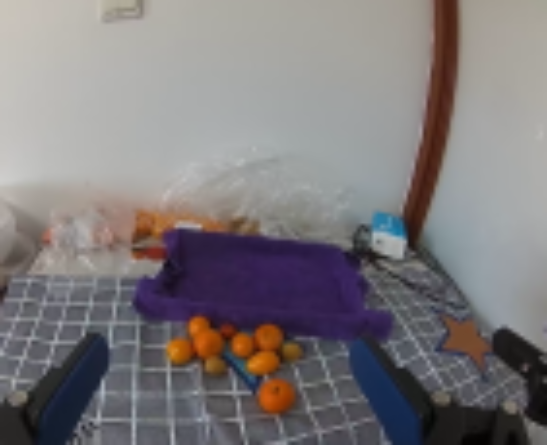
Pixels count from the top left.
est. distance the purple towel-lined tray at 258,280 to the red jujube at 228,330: 14 cm
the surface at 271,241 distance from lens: 57 cm
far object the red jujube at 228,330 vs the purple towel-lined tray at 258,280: The purple towel-lined tray
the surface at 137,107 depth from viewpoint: 54 cm
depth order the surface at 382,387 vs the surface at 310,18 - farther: The surface at 310,18
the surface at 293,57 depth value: 58 cm
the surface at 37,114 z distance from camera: 46 cm
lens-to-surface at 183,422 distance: 25 cm
